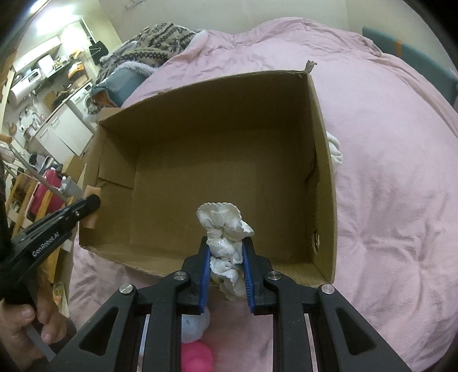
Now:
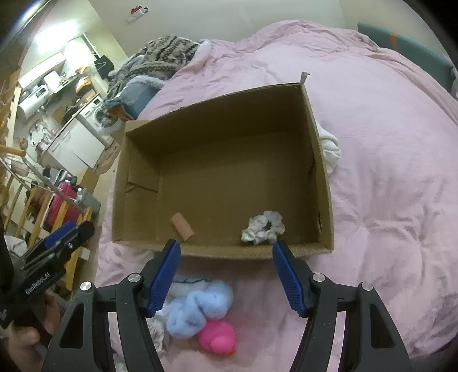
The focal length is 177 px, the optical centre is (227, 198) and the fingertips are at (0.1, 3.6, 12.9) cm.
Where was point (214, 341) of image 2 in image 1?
[189, 365]
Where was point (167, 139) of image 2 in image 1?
[145, 129]
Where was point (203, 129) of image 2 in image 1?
[187, 119]
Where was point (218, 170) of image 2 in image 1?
[201, 169]
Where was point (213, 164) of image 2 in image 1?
[195, 161]
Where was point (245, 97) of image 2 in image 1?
[240, 83]
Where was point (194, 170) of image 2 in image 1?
[174, 167]
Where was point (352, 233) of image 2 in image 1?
[349, 251]
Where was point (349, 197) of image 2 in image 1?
[348, 209]
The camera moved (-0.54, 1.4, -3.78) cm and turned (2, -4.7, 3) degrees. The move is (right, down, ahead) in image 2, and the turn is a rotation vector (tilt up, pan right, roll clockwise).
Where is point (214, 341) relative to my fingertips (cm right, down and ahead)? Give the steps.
In image 1: (189, 365)
Lens distortion: too large to triangulate
Depth by eye ~ 14.4 cm
Right of the camera ~ -1.5 cm
Down from the camera ~ 15.5 cm
Offset = (right, down, depth) - fingertips = (-1.5, 15.5, 14.4) - (0.1, 3.6, 12.9) = (-1.6, 11.9, 1.5) cm
Would the fingertips close on that exact spot? no
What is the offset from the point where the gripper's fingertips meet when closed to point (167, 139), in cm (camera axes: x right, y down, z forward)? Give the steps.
In image 1: (145, 129)
Lens distortion: too large to triangulate
Depth by eye ~ 28.2 cm
Right of the camera ~ -10.6 cm
Down from the camera ~ -10.2 cm
Offset = (right, down, depth) - fingertips = (-10.6, -10.2, 28.2) - (0.1, 3.6, 12.9) = (-10.7, -13.8, 15.3) cm
Would the fingertips close on that exact spot? no
